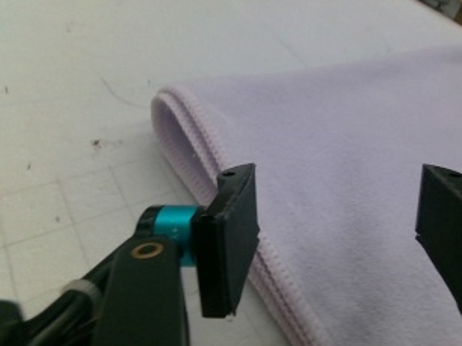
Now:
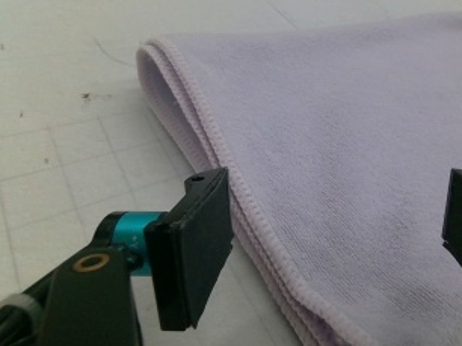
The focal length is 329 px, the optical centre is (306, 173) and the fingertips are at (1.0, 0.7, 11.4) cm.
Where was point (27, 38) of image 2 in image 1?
[32, 79]
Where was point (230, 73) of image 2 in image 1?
[247, 119]
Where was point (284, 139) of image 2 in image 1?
[305, 190]
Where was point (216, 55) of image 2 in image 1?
[232, 100]
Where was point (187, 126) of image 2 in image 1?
[205, 176]
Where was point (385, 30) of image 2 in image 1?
[392, 66]
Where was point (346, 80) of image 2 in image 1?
[360, 120]
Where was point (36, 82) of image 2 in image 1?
[43, 128]
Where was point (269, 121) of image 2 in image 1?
[288, 170]
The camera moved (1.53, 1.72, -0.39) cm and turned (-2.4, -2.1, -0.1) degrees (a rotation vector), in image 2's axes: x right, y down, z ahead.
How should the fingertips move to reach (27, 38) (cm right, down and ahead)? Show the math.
Same point in image 1: (32, 79)
Lens distortion: small
With the camera's turn undone = (32, 79) rotated by (2.4, 2.1, 0.1) degrees = (49, 66)
Disparity in y = 66 − 38 = 28 px
Pixels from centre = 66 − 173 = -107 px
Depth = (focal length × move down − pixels from centre × move ahead) ÷ disparity = (329 × 1.72 − (-107) × (-0.39)) ÷ 28 = (565.88 − 41.73) ÷ 28 = 524.15 ÷ 28 = 18.7 cm
Right of the camera ≈ -16.0 cm
Down from the camera ≈ -7.8 cm
From the fingertips = (right, down, depth) − fingertips = (-16.0, -7.8, 18.7) − (1.0, 0.7, 11.4) = (-17.0, -8.5, 7.3) cm
Between the fingers? no
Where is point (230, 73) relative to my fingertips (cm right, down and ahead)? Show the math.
Same point in image 1: (247, 119)
Lens distortion: small
With the camera's turn undone = (247, 119) rotated by (2.4, 2.1, 0.1) degrees = (259, 105)
Disparity in y = 105 − 73 = 32 px
Pixels from centre = 105 − 173 = -68 px
Depth = (focal length × move down − pixels from centre × move ahead) ÷ disparity = (329 × 1.72 − (-68) × (-0.39)) ÷ 32 = (565.88 − 26.52) ÷ 32 = 539.36 ÷ 32 = 16.9 cm
Right of the camera = (x − centre x) × depth ÷ focal length = (230 − 306) × 16.9 ÷ 329 = -3.9 cm
Down from the camera = (y − centre y) × depth ÷ focal length = (73 − 173) × 16.9 ÷ 329 = -5.1 cm
From the fingertips = (right, down, depth) − fingertips = (-3.9, -5.1, 16.9) − (1.0, 0.7, 11.4) = (-4.9, -5.8, 5.5) cm
Between the fingers? no
